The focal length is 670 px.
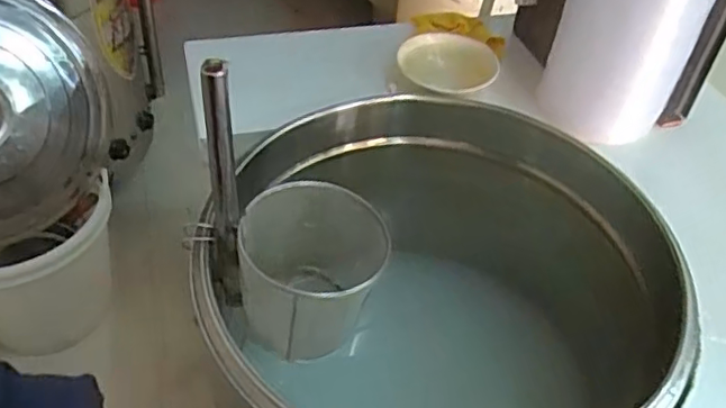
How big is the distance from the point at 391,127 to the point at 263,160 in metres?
0.187

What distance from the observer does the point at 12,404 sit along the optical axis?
0.299 m

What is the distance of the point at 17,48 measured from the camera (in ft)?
4.311

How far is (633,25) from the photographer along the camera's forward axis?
896 millimetres

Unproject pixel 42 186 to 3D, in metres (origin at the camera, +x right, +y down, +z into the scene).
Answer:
(-0.675, -0.038, 1.393)

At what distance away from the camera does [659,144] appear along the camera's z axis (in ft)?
3.219

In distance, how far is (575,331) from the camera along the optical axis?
4.040ft

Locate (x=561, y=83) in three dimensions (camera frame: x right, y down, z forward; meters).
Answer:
(0.296, -0.180, 1.003)

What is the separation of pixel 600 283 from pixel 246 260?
26.53 inches

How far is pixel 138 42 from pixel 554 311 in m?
1.192

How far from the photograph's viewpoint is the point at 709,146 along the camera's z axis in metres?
0.944

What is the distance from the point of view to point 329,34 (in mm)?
1106

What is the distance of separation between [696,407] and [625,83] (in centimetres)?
45.5

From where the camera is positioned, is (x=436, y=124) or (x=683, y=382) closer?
(x=683, y=382)

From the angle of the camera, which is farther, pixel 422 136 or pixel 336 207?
pixel 422 136

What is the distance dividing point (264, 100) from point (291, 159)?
28.3 centimetres

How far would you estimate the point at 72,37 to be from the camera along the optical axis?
54.92 inches

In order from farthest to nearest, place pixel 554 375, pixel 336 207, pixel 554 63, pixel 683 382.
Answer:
pixel 554 375 → pixel 554 63 → pixel 336 207 → pixel 683 382

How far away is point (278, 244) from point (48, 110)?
93.0 centimetres

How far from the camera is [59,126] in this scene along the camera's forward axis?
1574 mm

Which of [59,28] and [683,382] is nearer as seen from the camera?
[683,382]

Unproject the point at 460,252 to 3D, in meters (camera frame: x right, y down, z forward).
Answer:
(0.169, 0.084, 1.176)

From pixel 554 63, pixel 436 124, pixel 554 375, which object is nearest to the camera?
pixel 436 124
